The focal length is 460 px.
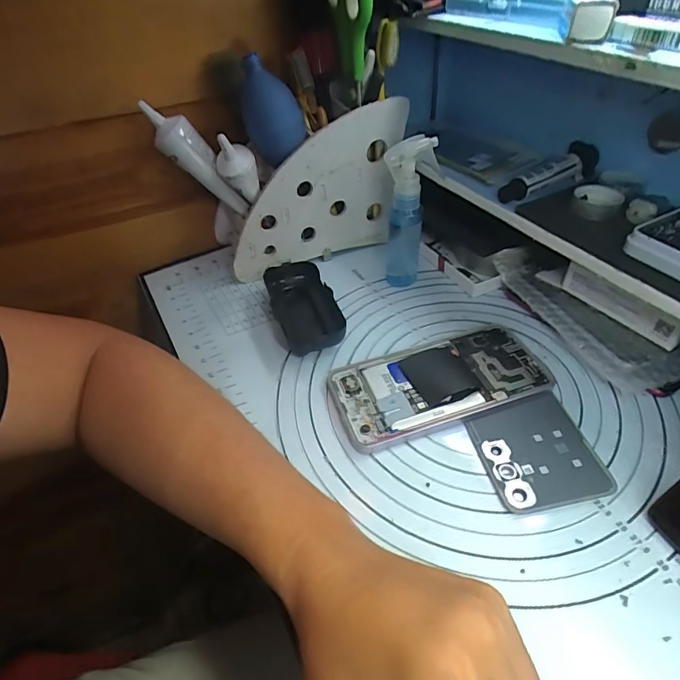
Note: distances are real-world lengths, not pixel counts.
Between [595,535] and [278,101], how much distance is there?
0.39m

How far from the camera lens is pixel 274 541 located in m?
0.22

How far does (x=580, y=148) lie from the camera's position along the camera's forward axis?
1.286 feet

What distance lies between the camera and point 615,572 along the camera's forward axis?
9.98 inches

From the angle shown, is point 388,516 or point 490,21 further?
point 490,21

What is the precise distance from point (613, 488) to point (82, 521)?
0.69m

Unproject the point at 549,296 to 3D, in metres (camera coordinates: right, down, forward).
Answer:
(0.179, -0.037, 0.391)

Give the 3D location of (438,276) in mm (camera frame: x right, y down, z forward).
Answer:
(96, -63, 448)

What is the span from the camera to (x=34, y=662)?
507 mm

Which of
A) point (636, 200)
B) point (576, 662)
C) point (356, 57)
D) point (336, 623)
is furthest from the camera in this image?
point (356, 57)

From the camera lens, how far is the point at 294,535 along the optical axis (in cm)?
22.1

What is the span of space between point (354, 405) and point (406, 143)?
0.688ft

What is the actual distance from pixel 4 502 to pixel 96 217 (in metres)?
0.40

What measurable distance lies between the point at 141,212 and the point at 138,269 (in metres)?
0.06

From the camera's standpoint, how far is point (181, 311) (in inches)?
16.68

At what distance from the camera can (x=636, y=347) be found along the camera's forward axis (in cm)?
34.5

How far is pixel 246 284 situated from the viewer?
0.45m

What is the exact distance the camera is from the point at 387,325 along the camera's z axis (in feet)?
1.32

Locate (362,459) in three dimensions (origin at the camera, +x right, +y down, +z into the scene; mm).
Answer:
(15, 81, 310)

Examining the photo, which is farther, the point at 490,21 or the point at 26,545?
the point at 26,545

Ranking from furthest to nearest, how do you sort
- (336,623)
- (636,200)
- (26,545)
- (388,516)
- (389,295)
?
(26,545) > (389,295) > (636,200) > (388,516) > (336,623)

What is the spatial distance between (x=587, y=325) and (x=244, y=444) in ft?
0.92

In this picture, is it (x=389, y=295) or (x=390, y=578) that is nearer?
(x=390, y=578)
